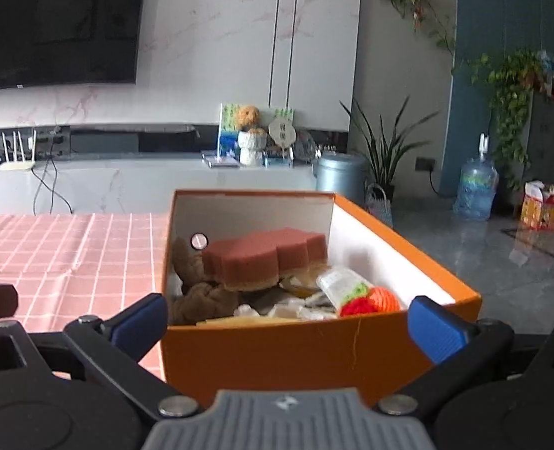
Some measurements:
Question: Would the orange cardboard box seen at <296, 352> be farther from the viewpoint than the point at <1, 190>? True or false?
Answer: False.

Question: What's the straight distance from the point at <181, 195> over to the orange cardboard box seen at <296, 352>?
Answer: 0.29 m.

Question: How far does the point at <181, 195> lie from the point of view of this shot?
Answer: 0.45 m.

